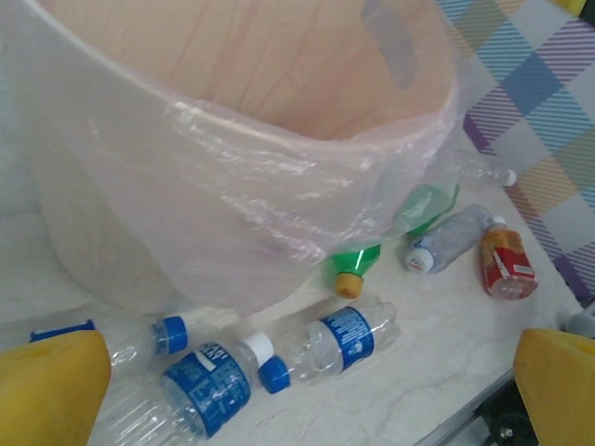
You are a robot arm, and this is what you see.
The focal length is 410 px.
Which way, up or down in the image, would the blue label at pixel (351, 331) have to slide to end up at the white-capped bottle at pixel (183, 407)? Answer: Down.
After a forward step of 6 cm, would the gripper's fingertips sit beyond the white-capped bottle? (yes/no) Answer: No.
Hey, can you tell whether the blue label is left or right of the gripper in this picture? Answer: Right.
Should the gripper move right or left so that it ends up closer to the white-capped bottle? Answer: Left.
